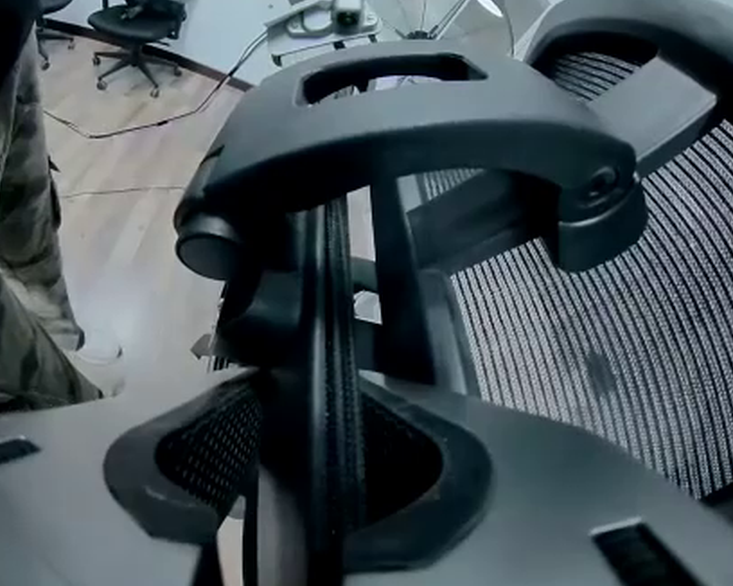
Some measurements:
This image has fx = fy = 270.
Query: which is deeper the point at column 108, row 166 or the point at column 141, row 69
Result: point at column 141, row 69
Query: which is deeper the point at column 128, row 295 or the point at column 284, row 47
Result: point at column 128, row 295
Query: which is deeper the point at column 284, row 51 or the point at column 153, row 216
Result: point at column 153, row 216
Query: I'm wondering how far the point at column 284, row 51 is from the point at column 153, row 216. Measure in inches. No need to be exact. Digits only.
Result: 45
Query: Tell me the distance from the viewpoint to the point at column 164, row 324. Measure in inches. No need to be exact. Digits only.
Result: 33
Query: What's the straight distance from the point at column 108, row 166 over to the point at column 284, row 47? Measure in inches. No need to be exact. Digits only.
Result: 53
